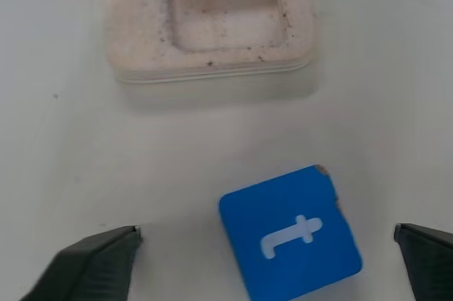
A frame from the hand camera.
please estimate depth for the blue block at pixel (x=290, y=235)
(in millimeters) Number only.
92
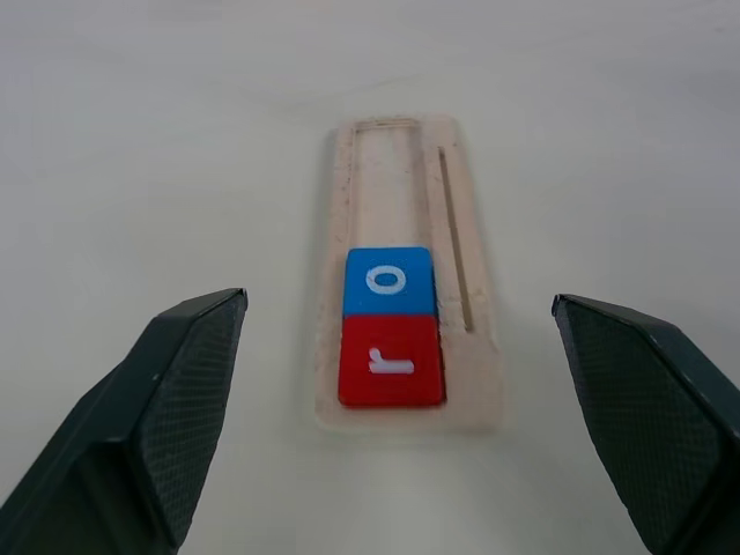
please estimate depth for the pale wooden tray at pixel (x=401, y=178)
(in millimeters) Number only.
202
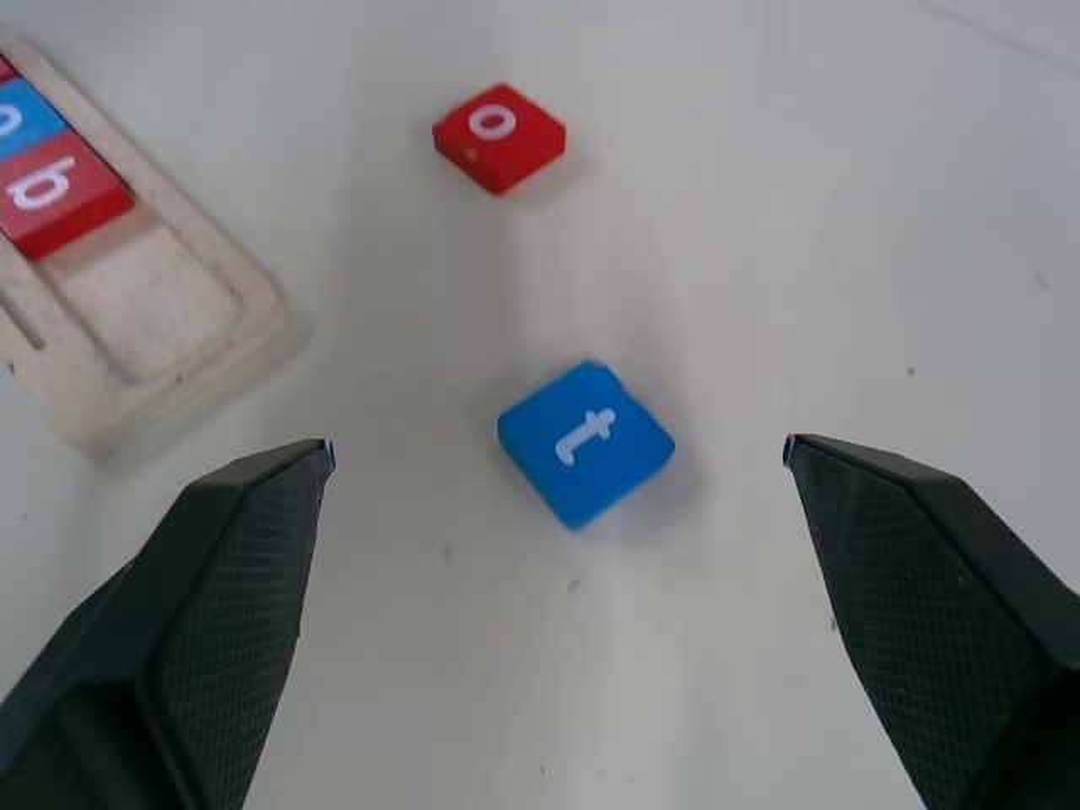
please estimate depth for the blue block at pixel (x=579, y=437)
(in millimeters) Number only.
155
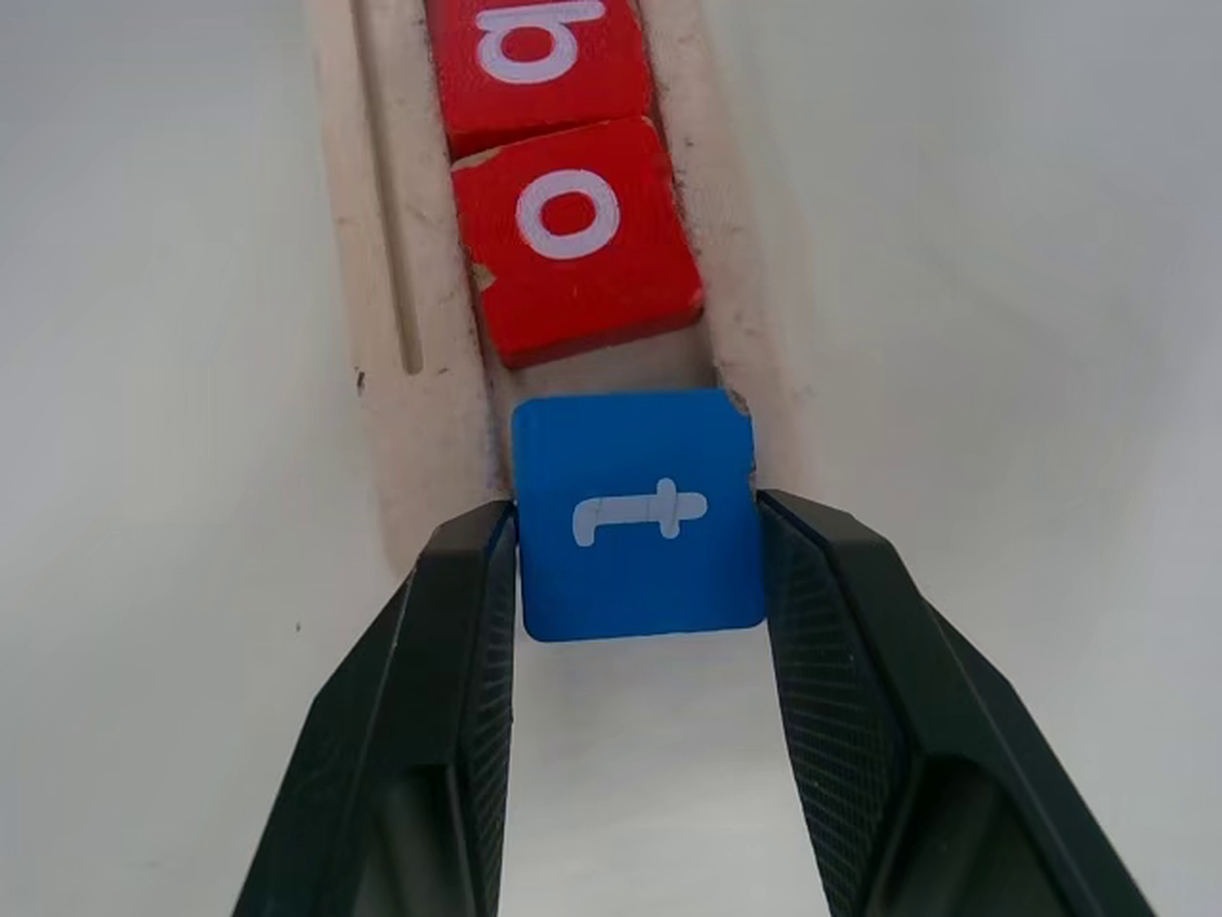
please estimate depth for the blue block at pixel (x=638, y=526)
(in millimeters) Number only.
94
